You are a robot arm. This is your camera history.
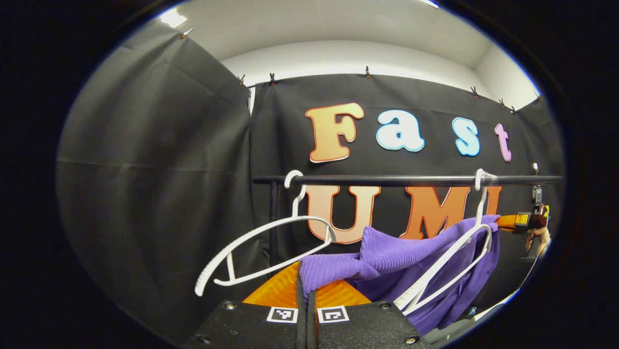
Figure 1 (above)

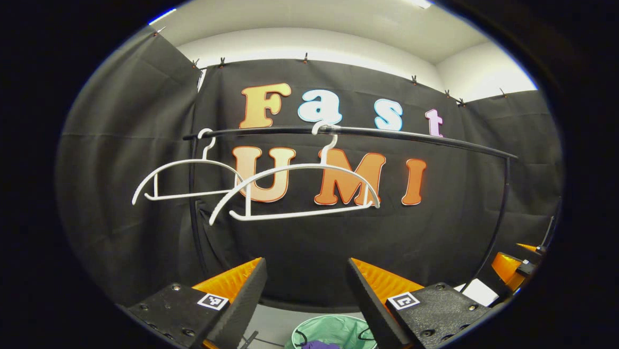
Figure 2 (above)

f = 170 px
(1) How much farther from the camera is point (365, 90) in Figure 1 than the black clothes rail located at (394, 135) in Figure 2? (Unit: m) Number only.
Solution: 0.486
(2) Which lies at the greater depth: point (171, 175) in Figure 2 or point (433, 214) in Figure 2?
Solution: point (433, 214) in Figure 2
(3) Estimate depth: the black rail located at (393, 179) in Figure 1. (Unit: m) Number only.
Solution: 0.213
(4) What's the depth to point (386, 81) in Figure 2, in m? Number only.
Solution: 0.864
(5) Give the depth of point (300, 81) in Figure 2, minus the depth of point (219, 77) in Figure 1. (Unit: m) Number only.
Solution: 0.201
